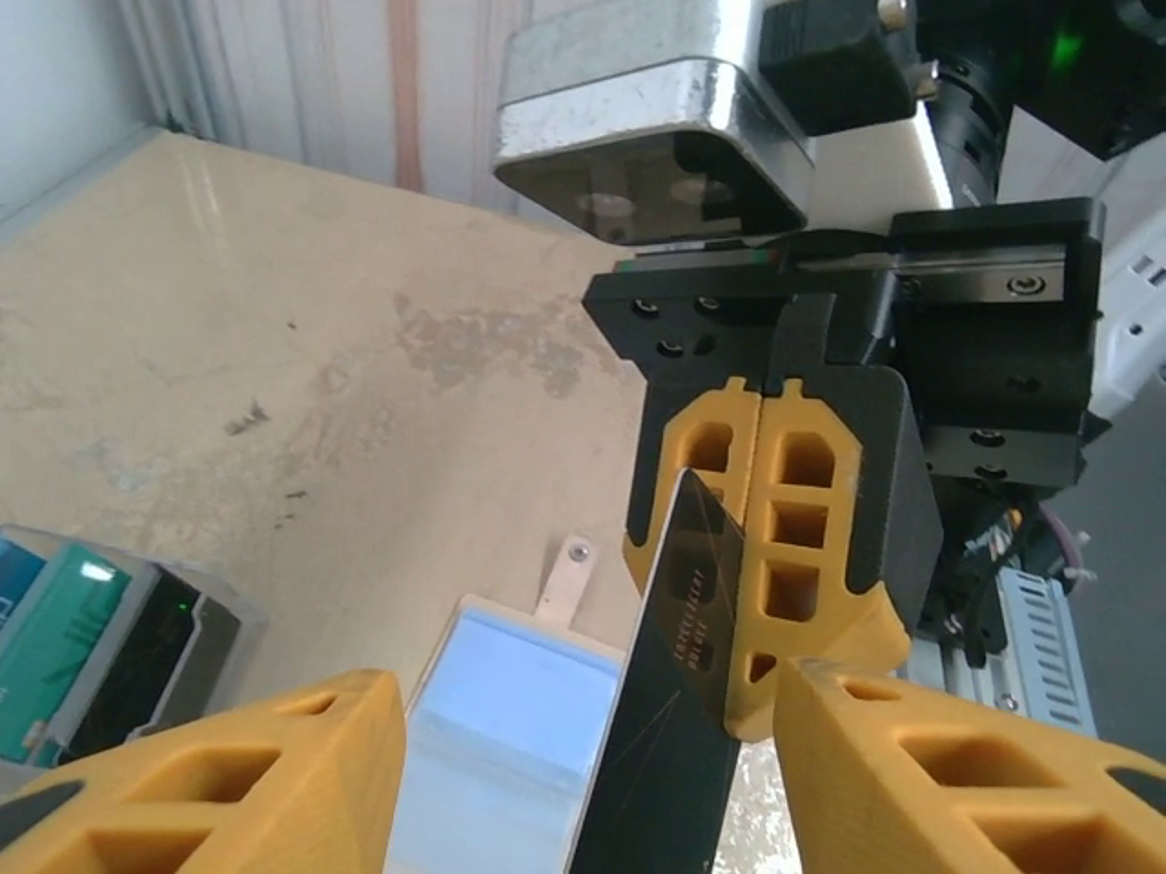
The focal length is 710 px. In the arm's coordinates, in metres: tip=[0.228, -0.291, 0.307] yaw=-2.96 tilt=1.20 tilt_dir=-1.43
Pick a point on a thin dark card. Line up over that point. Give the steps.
Thin dark card: at (684, 731)
Spot straight below the gripper: (575, 712)
Gap right in the picture ~ 0.019 m
Gap up in the picture ~ 0.005 m (as if seen from straight overhead; perspective puts the point's pixel below the landing spot)
Picture right, in the arm's axes = (cos(yaw), sin(yaw)) = (cos(-2.96), sin(-2.96)) = (-0.984, -0.181)
Picture up, in the arm's axes = (-sin(yaw), cos(yaw)) = (0.181, -0.984)
Move = gap right * picture right + gap up * picture up = 0.019 * (-0.984, -0.181) + 0.005 * (0.181, -0.984) = (-0.018, -0.008) m
Target = tip + move = (0.228, -0.291) + (-0.018, -0.008) = (0.210, -0.299) m
Length of the move = sqrt((-0.018)**2 + (-0.008)**2) = 0.01970 m
Lined up before the move (within 0.02 m)? 0.01970 < 0.02, so yes
